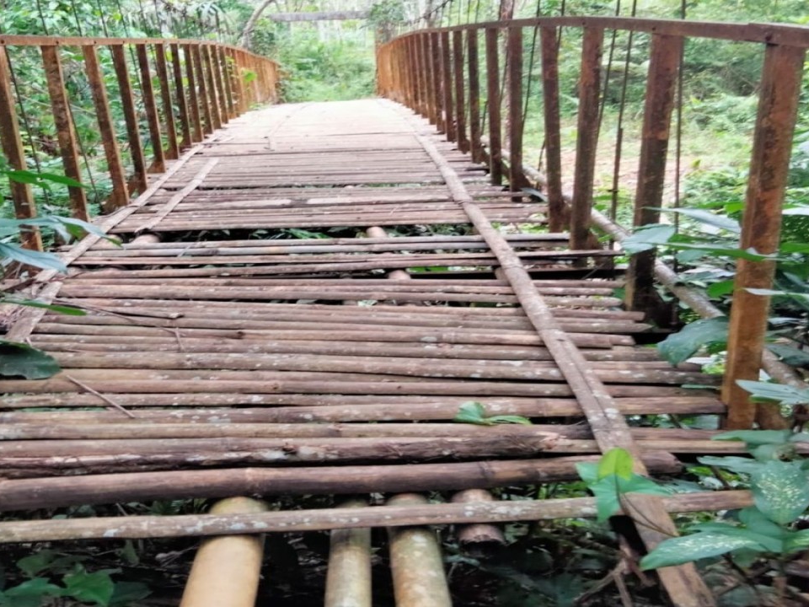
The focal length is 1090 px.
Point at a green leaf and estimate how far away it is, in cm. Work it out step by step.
Location: (695, 549)
Endpoints: (640, 561), (758, 542)
Apparent span = √((758 − 640)² + (561 − 542)²) = 120 px
Real span ≈ 19.5 cm
Depth = focal length × real span / apparent span = 1090 × 19.5 / 120 = 177.1 cm
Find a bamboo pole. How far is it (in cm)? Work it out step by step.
Location: (416, 561)
Endpoints: (403, 494), (425, 606)
Apparent span = √((425 − 403)² + (606 − 494)²) = 114 px
Real span ≈ 20.5 cm
Depth = focal length × real span / apparent span = 1090 × 20.5 / 114 = 196.0 cm
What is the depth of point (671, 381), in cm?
261.4
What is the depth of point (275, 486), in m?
2.148
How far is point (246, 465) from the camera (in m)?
2.241
